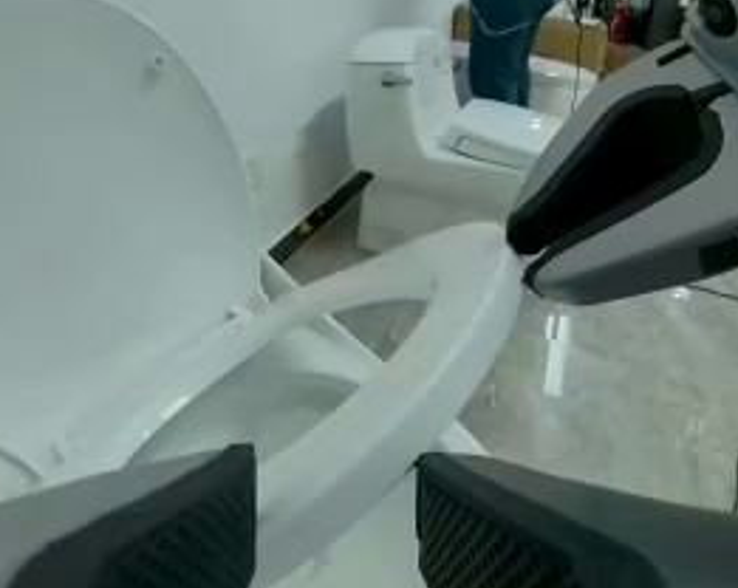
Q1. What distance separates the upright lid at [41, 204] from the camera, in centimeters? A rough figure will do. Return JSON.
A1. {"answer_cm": 30}

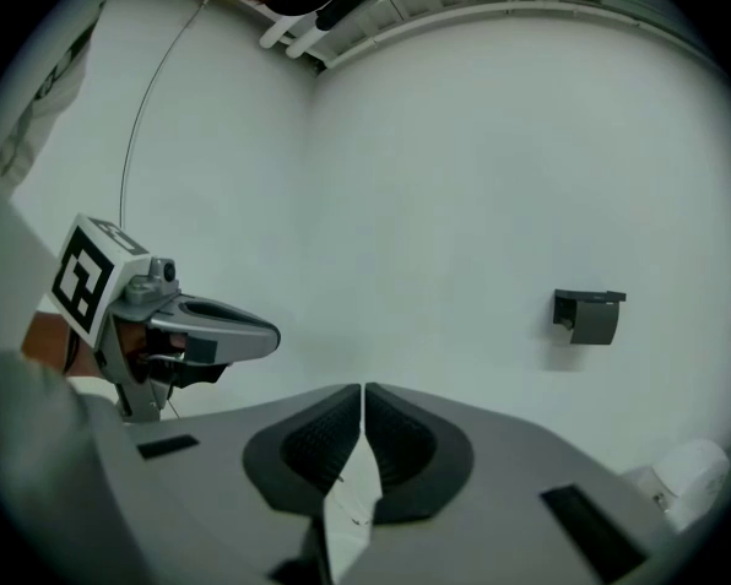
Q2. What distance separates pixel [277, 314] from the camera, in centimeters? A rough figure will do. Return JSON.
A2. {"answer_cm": 81}

